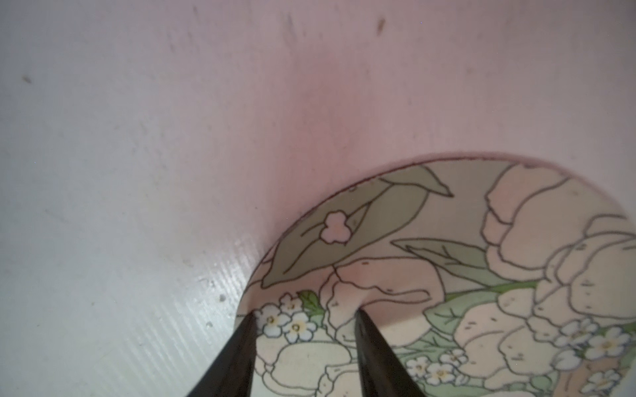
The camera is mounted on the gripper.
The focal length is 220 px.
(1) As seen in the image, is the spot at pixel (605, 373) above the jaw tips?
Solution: no
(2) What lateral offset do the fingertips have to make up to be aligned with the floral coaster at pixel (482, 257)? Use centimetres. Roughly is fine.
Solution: right 7
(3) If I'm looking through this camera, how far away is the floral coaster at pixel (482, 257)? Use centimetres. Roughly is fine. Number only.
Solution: 8
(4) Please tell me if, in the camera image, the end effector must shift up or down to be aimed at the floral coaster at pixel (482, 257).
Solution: up
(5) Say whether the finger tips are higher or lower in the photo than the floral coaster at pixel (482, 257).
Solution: lower
